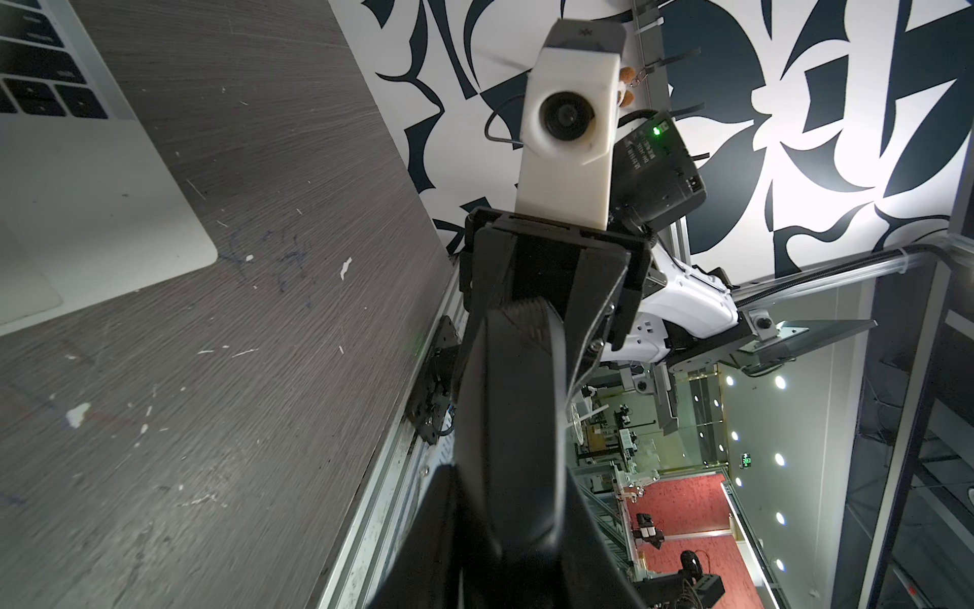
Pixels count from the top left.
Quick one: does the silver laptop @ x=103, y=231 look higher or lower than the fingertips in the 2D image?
higher
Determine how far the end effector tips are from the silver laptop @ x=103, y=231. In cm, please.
25.5 cm
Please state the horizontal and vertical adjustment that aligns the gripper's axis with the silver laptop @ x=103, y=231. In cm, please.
22.2 cm left / 3.0 cm up
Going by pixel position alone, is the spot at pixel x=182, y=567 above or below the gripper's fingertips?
below
